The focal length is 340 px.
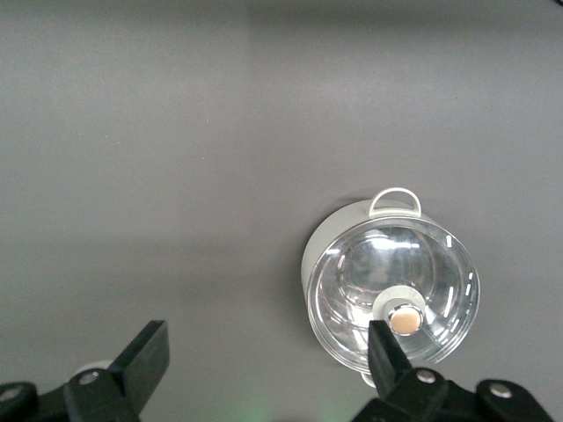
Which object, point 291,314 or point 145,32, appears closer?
point 145,32

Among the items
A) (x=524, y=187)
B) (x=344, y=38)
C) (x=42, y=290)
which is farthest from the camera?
(x=42, y=290)

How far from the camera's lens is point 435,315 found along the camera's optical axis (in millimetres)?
524

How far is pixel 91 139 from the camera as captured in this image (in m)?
0.564

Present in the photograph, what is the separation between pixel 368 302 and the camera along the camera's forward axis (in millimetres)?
578

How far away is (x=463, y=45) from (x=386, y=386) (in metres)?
0.576

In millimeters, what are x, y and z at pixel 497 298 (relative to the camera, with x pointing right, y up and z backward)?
(391, -158, -618)

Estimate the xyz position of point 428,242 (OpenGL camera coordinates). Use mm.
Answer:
(218, -45, -510)

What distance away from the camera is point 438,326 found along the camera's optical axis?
0.510 m

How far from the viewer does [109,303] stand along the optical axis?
62.5 cm

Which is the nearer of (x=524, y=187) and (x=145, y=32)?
(x=145, y=32)

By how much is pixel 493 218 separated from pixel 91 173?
27.39 inches

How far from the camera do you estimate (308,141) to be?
562 mm

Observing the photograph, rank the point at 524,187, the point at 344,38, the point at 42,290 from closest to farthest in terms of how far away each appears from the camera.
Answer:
1. the point at 344,38
2. the point at 524,187
3. the point at 42,290

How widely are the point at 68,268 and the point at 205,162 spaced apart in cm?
32.2

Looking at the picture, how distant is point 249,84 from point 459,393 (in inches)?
20.57

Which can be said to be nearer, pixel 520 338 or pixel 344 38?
pixel 344 38

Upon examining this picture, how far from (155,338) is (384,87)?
0.523 m

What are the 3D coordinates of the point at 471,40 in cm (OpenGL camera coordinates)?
(29.4, 27.0, -52.7)

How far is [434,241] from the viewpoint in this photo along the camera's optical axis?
49.3 cm

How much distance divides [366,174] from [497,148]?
0.221 m

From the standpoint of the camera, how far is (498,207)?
0.582 metres

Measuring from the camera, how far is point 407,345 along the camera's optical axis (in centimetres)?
50.3
